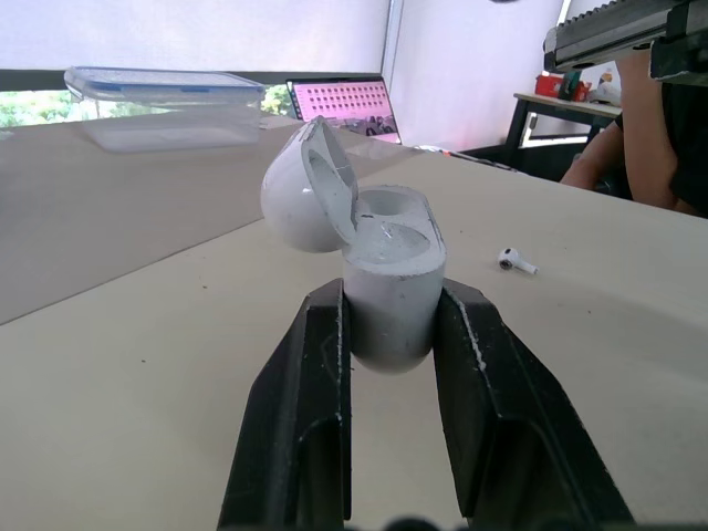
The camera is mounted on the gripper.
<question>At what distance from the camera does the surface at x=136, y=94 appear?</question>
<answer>about 43.0 centimeters</answer>
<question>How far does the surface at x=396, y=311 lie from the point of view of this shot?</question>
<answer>about 8.0 centimeters</answer>
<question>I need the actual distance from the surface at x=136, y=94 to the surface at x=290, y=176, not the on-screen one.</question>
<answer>about 44.2 centimeters</answer>
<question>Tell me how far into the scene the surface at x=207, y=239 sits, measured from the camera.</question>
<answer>about 30.1 centimeters</answer>
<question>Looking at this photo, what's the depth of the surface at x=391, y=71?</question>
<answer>about 130.9 centimeters</answer>
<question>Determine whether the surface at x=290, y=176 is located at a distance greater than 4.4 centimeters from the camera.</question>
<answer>yes</answer>
